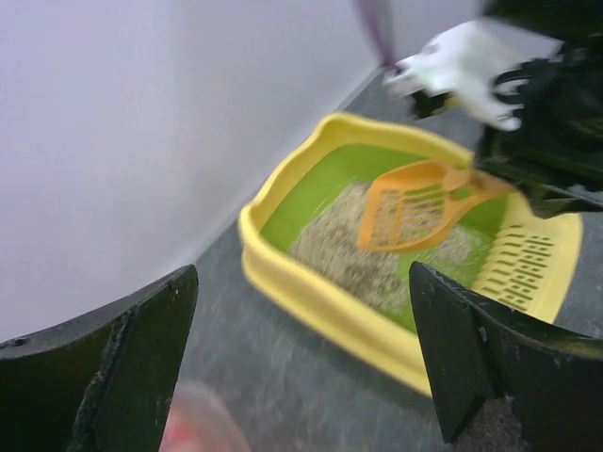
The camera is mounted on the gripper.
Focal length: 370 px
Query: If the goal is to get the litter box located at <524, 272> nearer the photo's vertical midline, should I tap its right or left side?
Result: Right
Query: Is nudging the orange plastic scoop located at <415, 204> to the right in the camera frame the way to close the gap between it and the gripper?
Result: No
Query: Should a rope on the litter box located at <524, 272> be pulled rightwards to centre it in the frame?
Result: No
